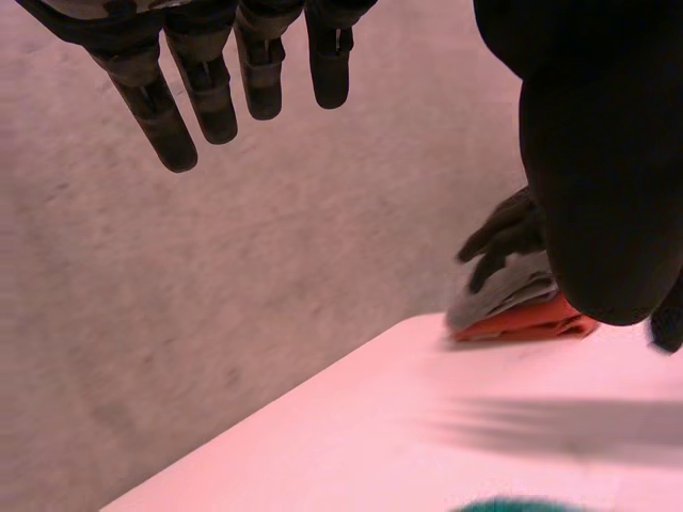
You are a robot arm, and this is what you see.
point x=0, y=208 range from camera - 53 cm
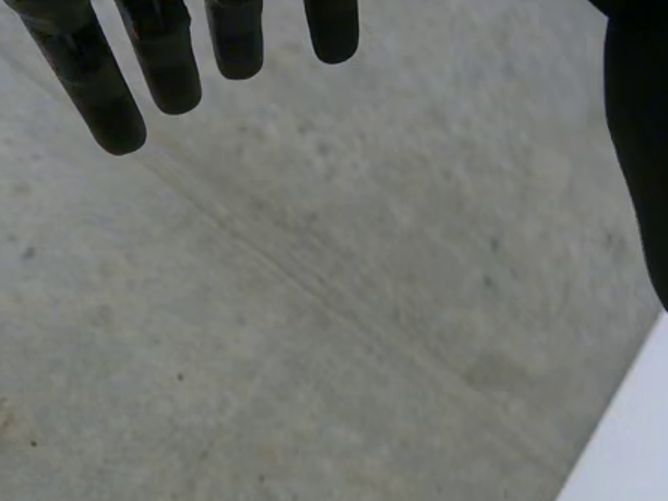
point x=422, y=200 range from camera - 57 cm
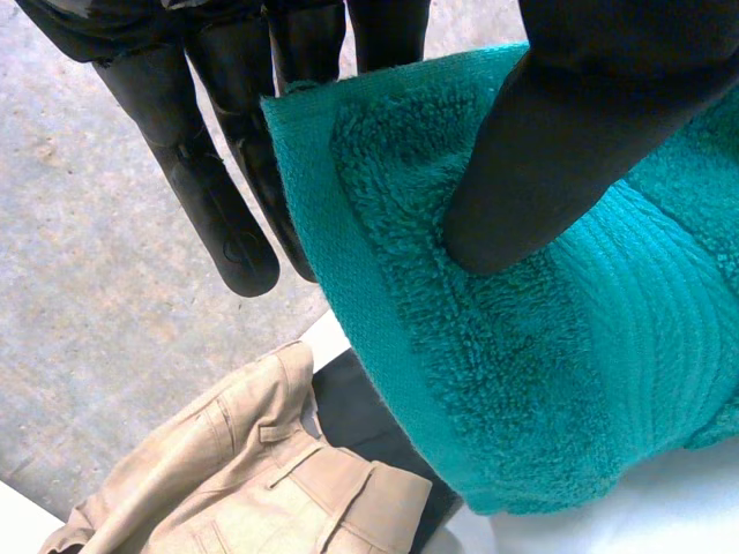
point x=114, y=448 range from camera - 62 cm
